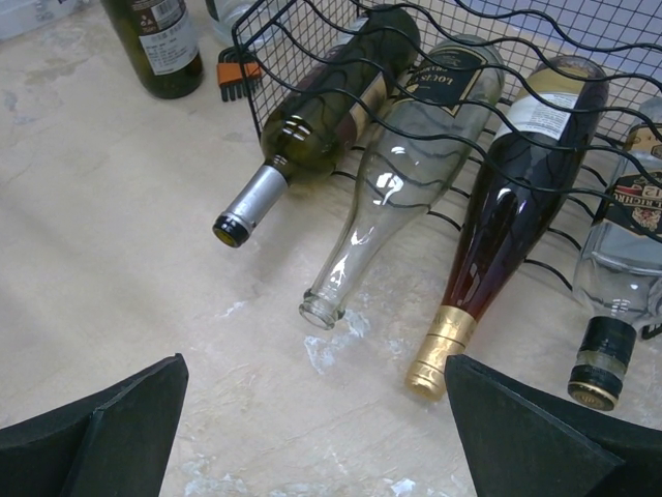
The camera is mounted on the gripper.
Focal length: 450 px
> Estimate depth: the surface at column 377, row 235. Report lengths in cm.
33.8cm.
> In this picture, how far from the camera is the surface at column 623, row 325? Report lengths in cm.
29.7cm.
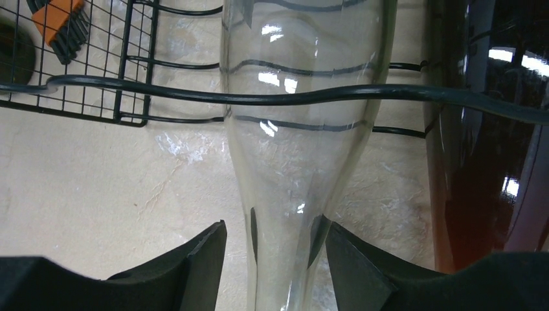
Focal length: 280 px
> Estimate depth: the surface at column 363, row 168. Report lengths in cm.
17.8cm.
> In this picture, how far from the camera is the surface at column 371, row 137? Report lengths in cm.
17.7cm.
